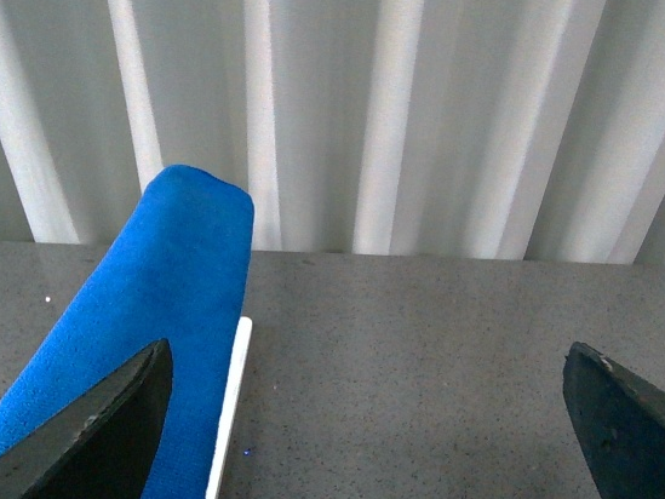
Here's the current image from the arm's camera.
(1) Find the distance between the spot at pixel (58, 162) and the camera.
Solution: Around 59.4 centimeters
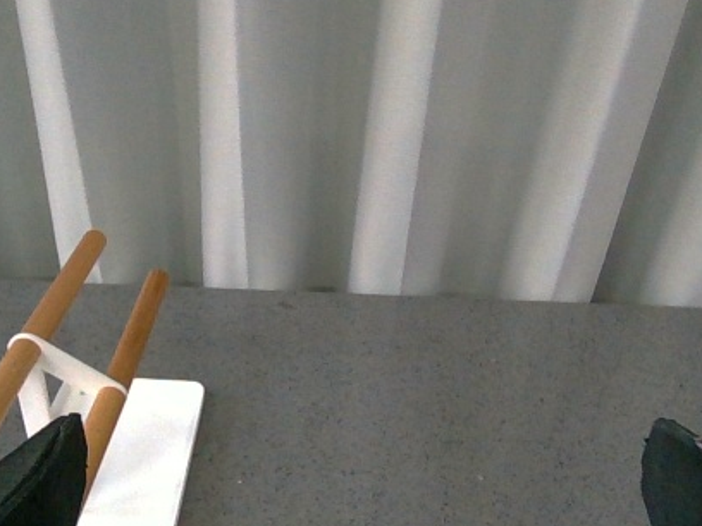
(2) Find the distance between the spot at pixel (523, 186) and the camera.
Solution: Around 65.8 centimeters
